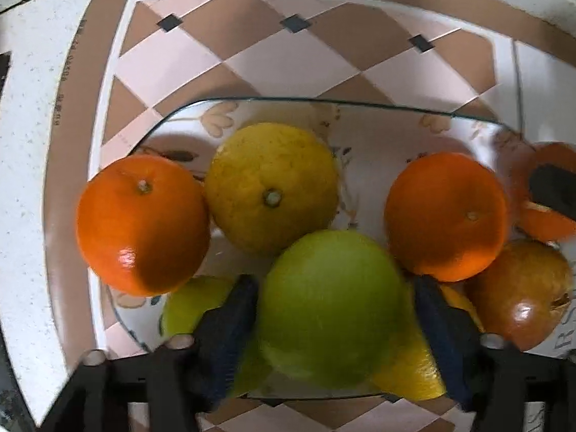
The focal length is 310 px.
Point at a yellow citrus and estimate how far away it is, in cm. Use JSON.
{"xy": [273, 188], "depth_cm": 10.9}
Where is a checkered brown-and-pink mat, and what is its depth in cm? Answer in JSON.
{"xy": [250, 40], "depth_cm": 16.9}
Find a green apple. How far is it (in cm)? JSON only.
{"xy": [330, 305], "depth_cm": 9.4}
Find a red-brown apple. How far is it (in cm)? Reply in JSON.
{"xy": [521, 295], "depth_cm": 12.8}
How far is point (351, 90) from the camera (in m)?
0.179
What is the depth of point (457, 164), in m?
0.135
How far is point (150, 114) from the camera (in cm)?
16.1
